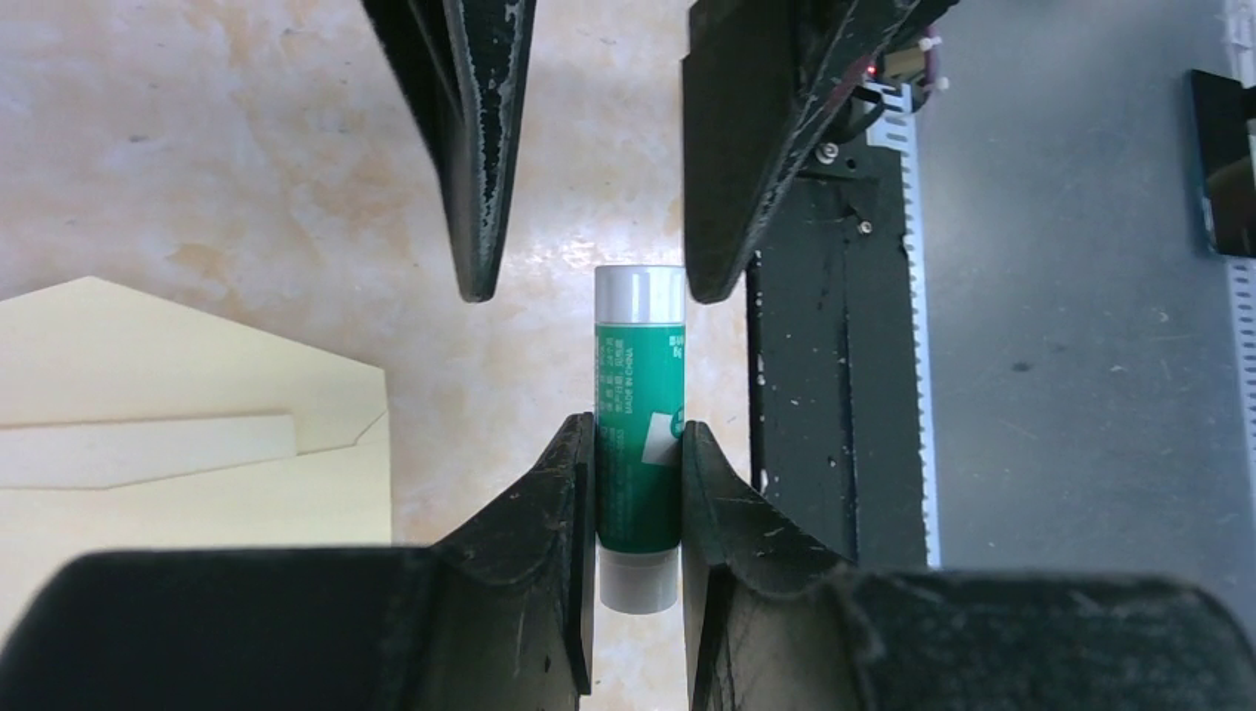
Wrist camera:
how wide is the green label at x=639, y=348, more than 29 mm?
no

